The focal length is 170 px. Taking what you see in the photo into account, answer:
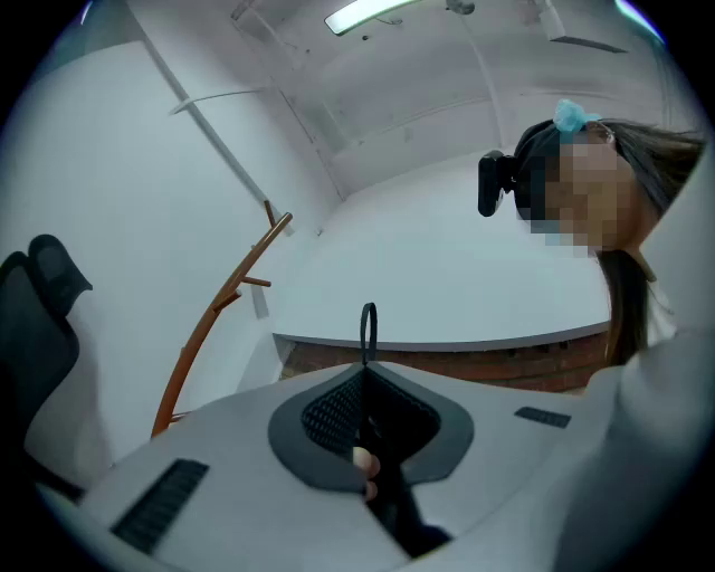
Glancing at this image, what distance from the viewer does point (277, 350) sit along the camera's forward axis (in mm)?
848

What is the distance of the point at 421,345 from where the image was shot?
1.543 ft

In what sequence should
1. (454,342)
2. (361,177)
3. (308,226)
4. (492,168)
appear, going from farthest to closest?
(361,177), (308,226), (454,342), (492,168)

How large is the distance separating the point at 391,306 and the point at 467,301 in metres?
0.253

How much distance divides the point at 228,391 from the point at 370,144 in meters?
2.229

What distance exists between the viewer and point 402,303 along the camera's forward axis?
0.580 meters

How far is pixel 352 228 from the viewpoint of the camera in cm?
118.3

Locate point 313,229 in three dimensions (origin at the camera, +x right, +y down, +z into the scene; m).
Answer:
(-0.386, -0.465, 1.373)

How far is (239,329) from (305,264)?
60.0 cm

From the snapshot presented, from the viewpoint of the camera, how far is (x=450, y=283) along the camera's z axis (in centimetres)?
53.2

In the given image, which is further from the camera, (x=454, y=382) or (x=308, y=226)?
(x=308, y=226)

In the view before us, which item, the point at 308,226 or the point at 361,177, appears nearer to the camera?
the point at 308,226

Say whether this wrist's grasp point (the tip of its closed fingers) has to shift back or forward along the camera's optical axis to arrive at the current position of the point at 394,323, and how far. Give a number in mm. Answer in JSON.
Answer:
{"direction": "forward", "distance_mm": 434}

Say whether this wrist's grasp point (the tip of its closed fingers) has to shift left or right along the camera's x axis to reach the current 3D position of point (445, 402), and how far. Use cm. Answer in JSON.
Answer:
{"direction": "right", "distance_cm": 2.9}

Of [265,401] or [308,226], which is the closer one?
[265,401]

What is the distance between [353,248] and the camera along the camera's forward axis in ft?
3.243

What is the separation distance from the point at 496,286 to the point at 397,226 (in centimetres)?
62.2

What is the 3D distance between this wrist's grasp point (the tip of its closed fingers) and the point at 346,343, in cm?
53.9

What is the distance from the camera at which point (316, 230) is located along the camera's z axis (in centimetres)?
140.4

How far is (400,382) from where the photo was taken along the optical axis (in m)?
0.079

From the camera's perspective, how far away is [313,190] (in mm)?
1402

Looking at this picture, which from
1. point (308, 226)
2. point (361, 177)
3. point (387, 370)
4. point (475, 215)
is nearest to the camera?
point (387, 370)

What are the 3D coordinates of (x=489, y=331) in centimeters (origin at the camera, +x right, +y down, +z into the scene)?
(35.1, 12.7, 37.7)

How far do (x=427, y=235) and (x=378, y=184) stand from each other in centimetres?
119.6

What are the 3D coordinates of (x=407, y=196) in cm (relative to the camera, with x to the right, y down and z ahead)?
(35.2, -64.0, 111.8)

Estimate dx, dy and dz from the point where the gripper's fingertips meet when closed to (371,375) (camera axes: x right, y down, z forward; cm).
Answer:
(0.0, 0.2, -1.5)

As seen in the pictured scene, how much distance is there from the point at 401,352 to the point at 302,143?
187.1 centimetres
